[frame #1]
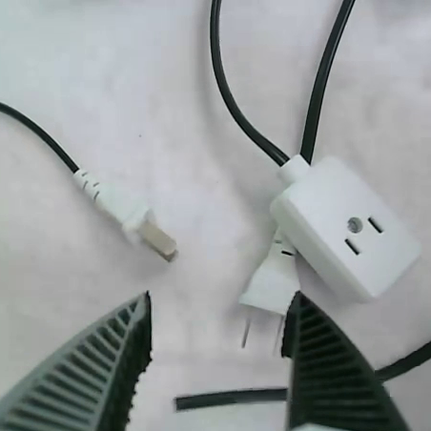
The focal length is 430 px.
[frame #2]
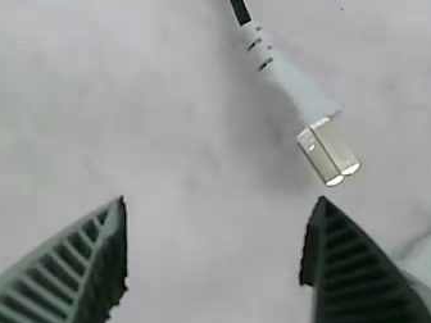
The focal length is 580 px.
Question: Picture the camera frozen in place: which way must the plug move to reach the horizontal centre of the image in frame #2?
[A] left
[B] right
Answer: [A] left

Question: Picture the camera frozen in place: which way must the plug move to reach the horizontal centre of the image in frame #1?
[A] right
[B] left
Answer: [A] right

